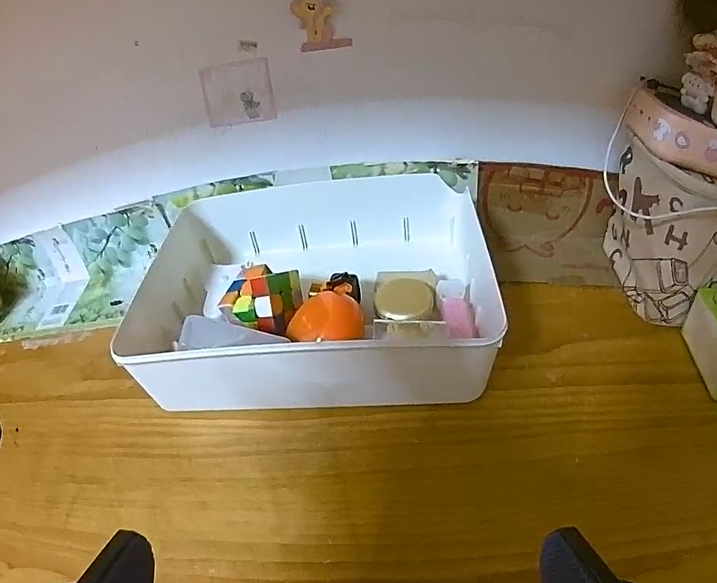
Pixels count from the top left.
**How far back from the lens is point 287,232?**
About 21.1 inches

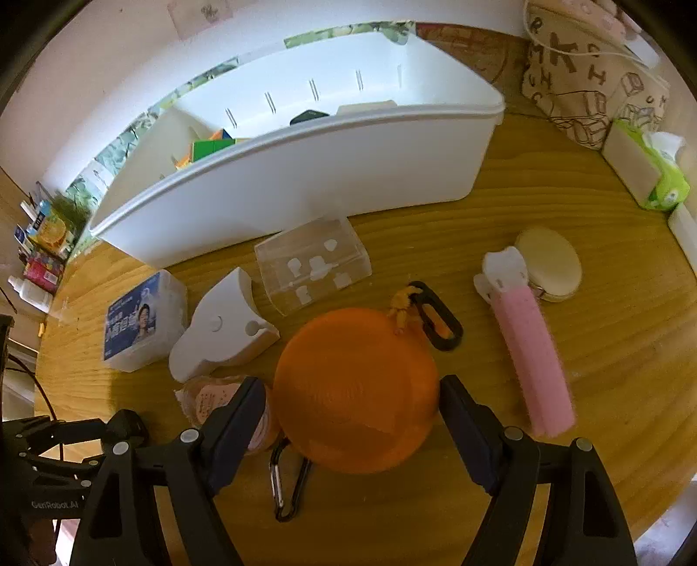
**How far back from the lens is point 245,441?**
About 3.4 inches

